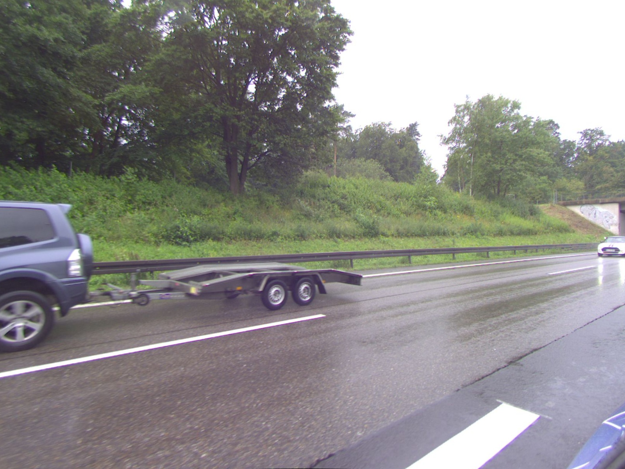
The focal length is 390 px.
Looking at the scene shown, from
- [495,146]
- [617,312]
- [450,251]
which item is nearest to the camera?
[617,312]

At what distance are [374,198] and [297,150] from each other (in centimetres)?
734

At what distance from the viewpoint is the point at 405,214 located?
26.9m

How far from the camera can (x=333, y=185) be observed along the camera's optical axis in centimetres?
2693

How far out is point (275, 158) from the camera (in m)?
24.1

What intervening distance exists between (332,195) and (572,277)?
14113mm

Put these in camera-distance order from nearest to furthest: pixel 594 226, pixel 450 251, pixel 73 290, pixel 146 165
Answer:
1. pixel 73 290
2. pixel 450 251
3. pixel 146 165
4. pixel 594 226

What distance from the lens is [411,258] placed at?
18.7 m

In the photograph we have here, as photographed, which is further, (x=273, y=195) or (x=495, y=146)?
(x=495, y=146)

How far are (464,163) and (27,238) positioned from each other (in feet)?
129

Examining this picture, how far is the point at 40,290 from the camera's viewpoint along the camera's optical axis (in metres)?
5.16

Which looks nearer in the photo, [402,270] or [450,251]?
[402,270]

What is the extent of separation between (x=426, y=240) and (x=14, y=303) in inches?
834

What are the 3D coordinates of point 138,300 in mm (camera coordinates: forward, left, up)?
(8141, 3672, -1339)

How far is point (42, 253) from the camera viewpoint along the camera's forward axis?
504 cm

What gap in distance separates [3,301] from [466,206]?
33.3 metres

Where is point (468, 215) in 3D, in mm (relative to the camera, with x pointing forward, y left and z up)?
(30415, -12140, 1438)

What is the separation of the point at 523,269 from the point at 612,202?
47.0m

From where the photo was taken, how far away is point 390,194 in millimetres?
28769

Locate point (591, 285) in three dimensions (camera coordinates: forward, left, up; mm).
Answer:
(11053, -7836, -1379)

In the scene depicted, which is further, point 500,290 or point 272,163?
point 272,163

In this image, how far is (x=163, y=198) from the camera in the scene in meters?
17.3

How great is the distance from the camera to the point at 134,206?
1589cm
